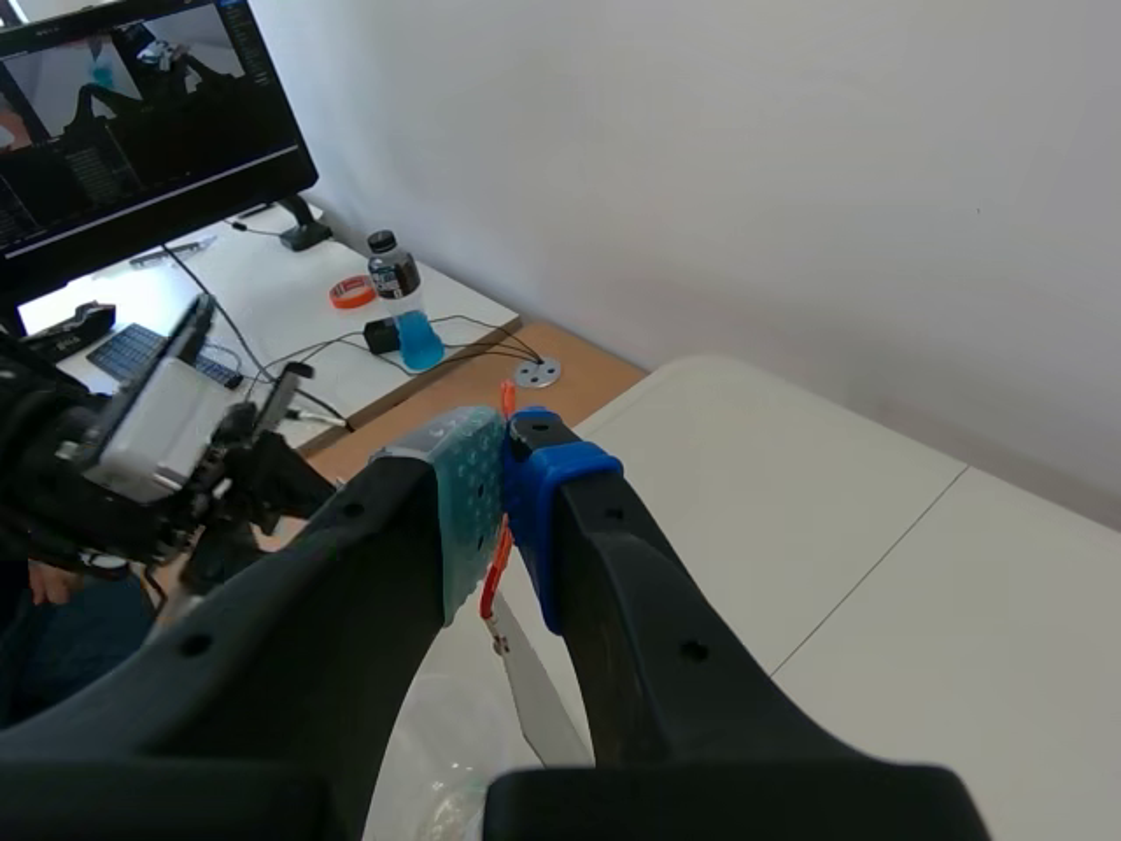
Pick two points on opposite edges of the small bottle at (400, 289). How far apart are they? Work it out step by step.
True size ≈ 22.6 cm
Edges: (379, 232), (429, 366)
Size in the image = √((429 − 379)² + (366 − 232)²) = 143 px
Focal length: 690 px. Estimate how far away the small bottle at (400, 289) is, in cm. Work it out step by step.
Depth = focal length × true size / size in the image = 690 × 22.6 / 143 = 109.0 cm
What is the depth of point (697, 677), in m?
0.063
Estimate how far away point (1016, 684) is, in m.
0.392
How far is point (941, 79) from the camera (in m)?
0.512
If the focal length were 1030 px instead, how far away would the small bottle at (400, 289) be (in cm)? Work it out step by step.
Depth = focal length × true size / size in the image = 1030 × 22.6 / 143 = 162.8 cm
